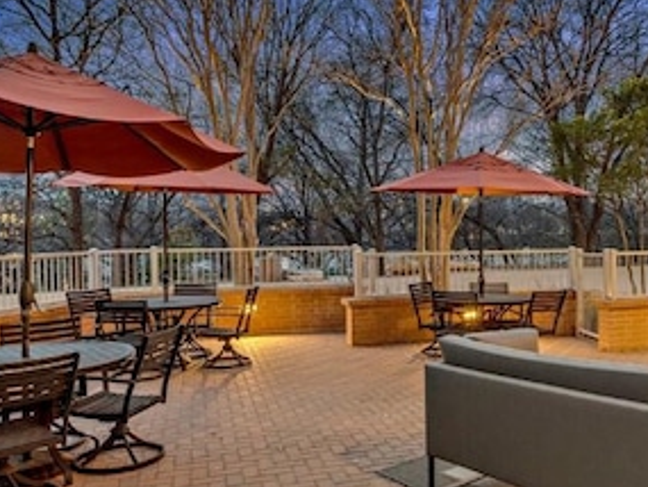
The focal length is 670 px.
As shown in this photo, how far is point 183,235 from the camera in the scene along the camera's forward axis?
19.8 meters

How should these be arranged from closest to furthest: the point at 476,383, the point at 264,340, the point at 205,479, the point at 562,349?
the point at 476,383 < the point at 205,479 < the point at 562,349 < the point at 264,340

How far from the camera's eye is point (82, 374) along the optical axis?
14.1 ft

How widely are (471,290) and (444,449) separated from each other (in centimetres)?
521

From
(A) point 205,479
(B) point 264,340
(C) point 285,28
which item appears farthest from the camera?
(C) point 285,28

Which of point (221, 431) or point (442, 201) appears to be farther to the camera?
point (442, 201)

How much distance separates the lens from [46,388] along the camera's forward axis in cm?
393

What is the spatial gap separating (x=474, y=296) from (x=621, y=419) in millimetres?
4982

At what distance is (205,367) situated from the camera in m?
7.96

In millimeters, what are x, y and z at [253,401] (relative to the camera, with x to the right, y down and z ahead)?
(-586, 1433, 6256)

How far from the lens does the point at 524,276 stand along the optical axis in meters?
9.73

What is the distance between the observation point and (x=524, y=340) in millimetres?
4175

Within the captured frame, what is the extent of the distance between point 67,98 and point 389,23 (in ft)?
26.7

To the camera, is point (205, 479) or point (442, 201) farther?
point (442, 201)

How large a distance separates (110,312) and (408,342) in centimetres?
371

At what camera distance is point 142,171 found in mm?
5434

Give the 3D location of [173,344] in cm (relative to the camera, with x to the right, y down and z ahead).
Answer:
(-98, 69, 481)

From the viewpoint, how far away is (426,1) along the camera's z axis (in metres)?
10.3

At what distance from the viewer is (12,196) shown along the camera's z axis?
58.0 ft

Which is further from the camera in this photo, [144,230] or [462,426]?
[144,230]

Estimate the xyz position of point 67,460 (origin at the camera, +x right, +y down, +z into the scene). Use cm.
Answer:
(-163, 142, 474)

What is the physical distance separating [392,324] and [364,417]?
12.1 feet

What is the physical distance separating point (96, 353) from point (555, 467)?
2.99 meters
